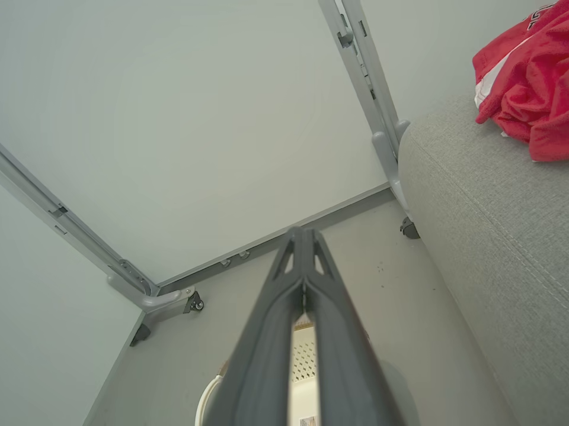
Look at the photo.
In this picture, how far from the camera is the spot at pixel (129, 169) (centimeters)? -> About 87.9 centimeters.
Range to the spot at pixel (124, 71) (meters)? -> About 0.733 meters.
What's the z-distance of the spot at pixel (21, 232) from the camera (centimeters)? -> About 77.4 centimeters.
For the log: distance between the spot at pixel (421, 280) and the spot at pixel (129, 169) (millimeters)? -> About 855 millimeters.
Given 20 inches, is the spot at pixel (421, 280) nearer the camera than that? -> No.
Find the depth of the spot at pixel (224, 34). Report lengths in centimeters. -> About 68.5 centimeters.
